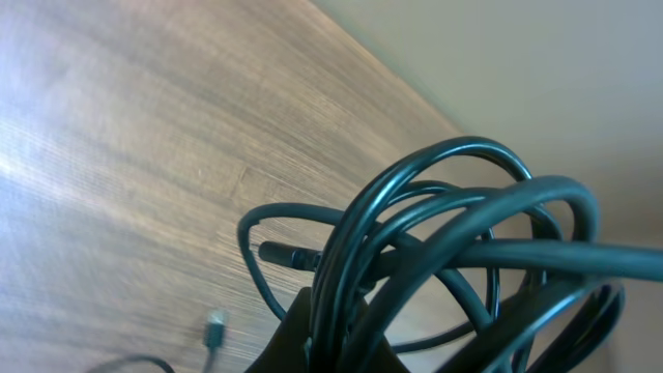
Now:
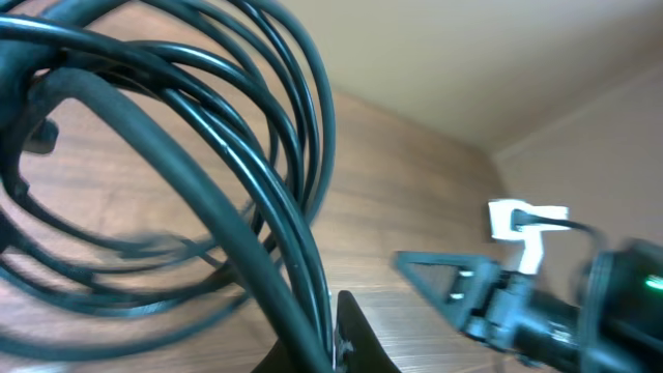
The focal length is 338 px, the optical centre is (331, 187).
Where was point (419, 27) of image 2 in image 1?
[572, 92]
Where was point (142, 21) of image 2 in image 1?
[311, 19]
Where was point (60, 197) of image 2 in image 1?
[209, 160]
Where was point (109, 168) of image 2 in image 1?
[252, 146]
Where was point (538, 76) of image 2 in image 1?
out of view
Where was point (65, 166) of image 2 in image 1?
[220, 133]
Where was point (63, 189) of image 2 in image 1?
[213, 153]
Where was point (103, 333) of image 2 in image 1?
[208, 297]
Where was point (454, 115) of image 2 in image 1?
hidden
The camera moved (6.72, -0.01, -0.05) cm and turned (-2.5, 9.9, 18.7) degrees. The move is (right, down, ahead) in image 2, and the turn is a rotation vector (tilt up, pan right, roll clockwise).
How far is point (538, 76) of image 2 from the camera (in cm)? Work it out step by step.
In image 1: out of view, so can't triangulate
Depth ≈ 73.0 cm
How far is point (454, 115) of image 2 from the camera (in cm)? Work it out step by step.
In image 1: hidden, so can't triangulate
Depth ≈ 80.7 cm
